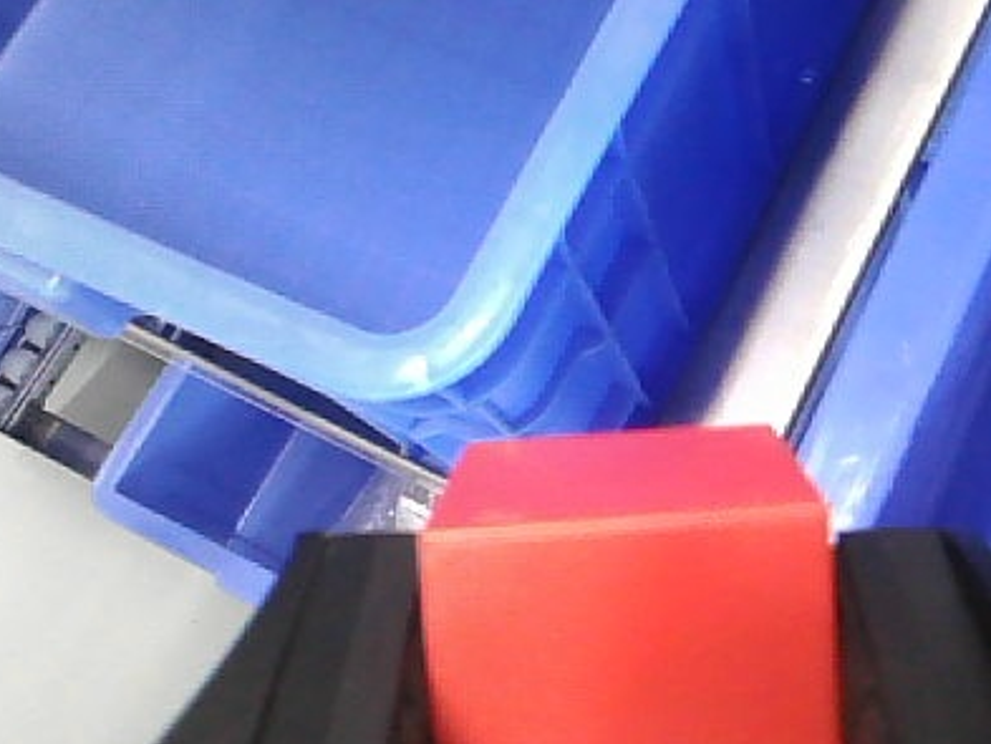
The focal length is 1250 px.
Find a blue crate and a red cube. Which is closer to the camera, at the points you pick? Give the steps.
Blue crate: at (412, 92), depth ≈ 45.5 cm
Red cube: at (631, 586), depth ≈ 9.8 cm
Depths: 9.8 < 45.5
Closer: red cube
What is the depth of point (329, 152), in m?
0.451
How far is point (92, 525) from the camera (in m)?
1.375
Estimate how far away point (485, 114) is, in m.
0.446
